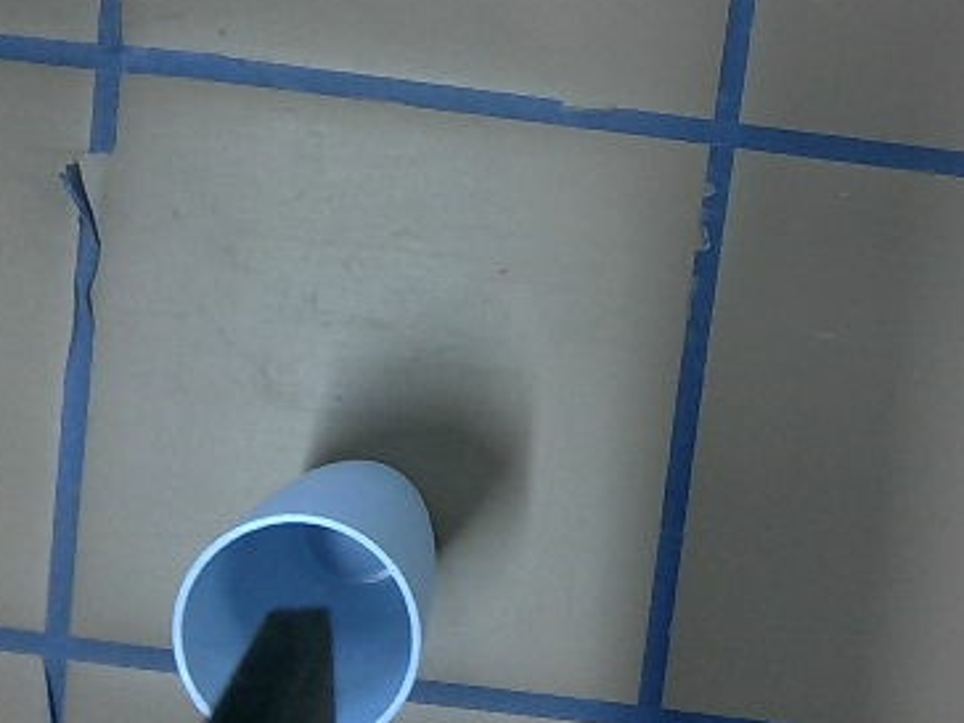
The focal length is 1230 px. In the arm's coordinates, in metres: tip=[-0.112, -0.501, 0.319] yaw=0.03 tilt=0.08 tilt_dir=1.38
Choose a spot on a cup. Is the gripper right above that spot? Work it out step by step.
Cup: at (282, 565)
Spot straight below the gripper: (628, 316)
Error right in the picture ≈ -0.133 m
Error up in the picture ≈ -0.088 m
Picture right, in the arm's axes = (cos(yaw), sin(yaw)) = (cos(0.03), sin(0.03)) = (1.000, 0.030)
Picture up, in the arm's axes = (-sin(yaw), cos(yaw)) = (-0.030, 1.000)
Move = error right × picture right + error up × picture up = -0.133 × (1.000, 0.030) + (-0.088) × (-0.030, 1.000) = (-0.130, -0.092) m
Target = tip + move = (-0.112, -0.501) + (-0.130, -0.092) = (-0.242, -0.593) m
Distance to move = √((-0.130)² + (-0.092)²) = 0.159 m
Lined up (within 0.02 m)? 0.159 ≥ 0.02, so no
